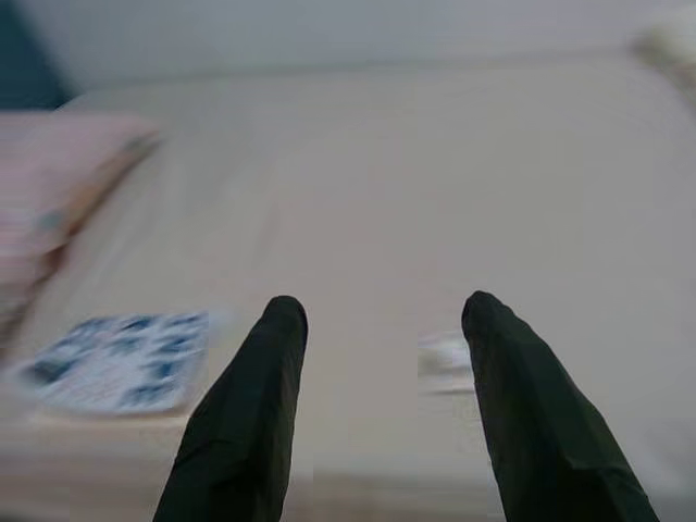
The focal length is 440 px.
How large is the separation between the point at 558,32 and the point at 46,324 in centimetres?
100.9

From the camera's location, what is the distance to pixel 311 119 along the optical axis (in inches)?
32.97

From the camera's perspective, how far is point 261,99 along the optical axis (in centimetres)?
91.0

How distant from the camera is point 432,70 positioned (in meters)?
0.920

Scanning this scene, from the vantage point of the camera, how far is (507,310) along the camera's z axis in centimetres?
9.6

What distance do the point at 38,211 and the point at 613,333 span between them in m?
0.723

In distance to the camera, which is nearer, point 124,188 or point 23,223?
point 23,223

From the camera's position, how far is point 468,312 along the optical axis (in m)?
0.106

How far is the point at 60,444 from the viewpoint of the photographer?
451 mm

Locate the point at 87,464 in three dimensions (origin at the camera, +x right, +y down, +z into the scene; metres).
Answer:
(-0.269, 0.206, 0.450)

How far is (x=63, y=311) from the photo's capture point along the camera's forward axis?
0.571 metres

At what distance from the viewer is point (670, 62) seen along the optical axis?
0.798m

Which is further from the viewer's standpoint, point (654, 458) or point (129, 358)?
point (129, 358)

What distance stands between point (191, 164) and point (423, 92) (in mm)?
458

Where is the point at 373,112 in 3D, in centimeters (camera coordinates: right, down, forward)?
(4.1, -28.1, 82.8)

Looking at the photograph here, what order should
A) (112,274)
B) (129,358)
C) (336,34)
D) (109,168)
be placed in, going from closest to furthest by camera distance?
(129,358) < (112,274) < (109,168) < (336,34)

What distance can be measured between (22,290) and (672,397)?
0.734 m

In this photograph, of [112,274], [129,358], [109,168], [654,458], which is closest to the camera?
[654,458]

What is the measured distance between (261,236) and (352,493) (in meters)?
0.355

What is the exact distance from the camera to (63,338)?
508mm

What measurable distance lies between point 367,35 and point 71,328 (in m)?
0.767

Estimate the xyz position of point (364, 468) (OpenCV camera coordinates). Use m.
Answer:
(0.012, 0.184, 0.395)

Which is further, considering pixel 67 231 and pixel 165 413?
pixel 67 231
